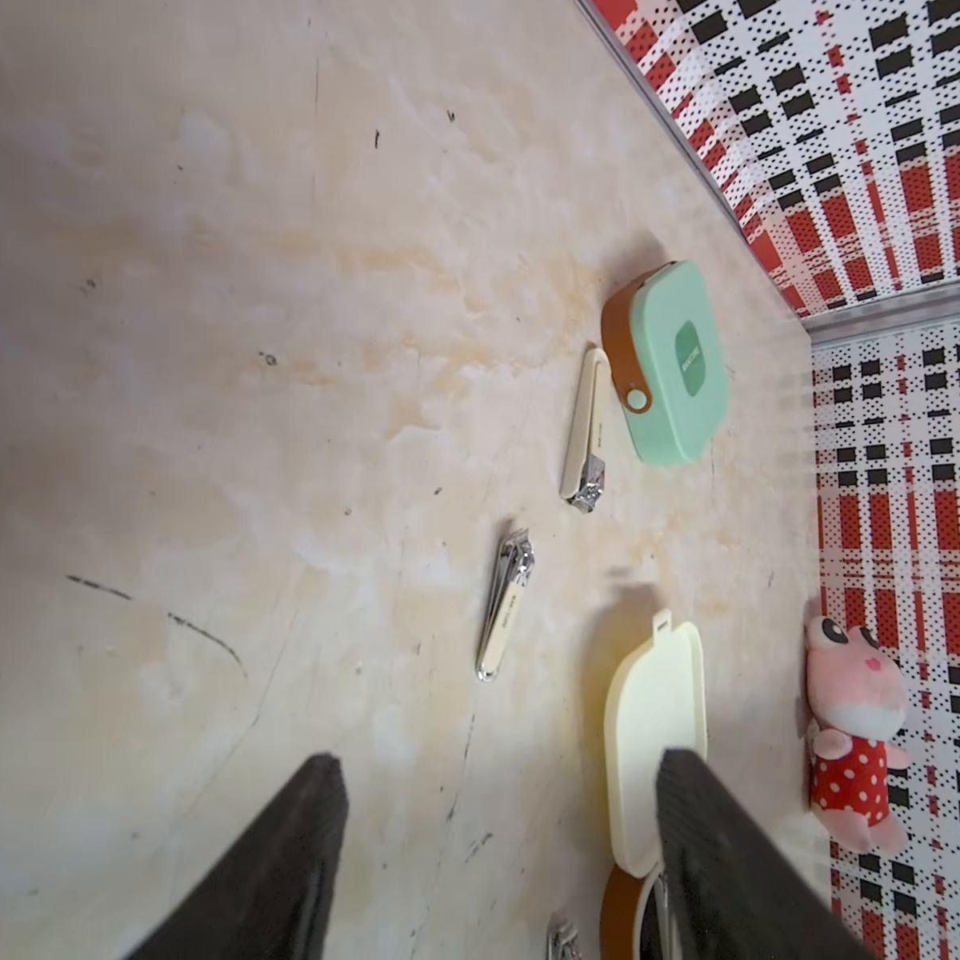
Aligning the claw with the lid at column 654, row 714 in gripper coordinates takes 10 cm to the right and 18 cm down.
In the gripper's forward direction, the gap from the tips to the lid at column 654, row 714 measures 17 cm.
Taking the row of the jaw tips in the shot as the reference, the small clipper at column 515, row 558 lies above it.
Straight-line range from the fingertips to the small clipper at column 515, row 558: 14 cm.
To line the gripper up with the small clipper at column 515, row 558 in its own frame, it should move 1 cm to the right and 5 cm down.
